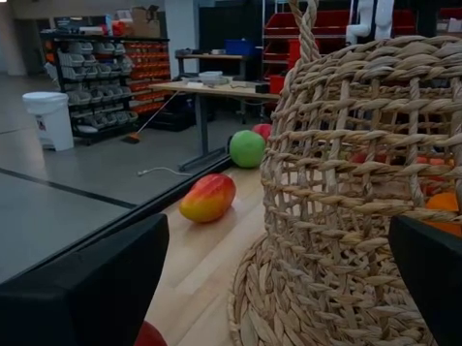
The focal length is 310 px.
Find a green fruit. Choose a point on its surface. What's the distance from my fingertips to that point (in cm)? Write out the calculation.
Where the fingertips would meet: at (286, 231), depth ~ 11.0 cm
Green fruit: at (247, 145), depth ~ 63.2 cm
Ahead = object depth - fingertip depth = 63.2 - 11.0 = 52.2 cm
Right of the fingertips ~ -3.0 cm
Down from the fingertips ~ -8.1 cm
Total distance = sqrt(ahead**2 + right**2 + down**2) = sqrt(52.2**2 + (-3.0)**2 + (-8.1)**2) = 52.9 cm
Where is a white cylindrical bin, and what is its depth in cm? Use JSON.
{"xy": [45, 103], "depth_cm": 286.5}
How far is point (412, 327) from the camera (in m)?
0.174
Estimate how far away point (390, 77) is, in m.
0.159
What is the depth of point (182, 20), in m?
4.064
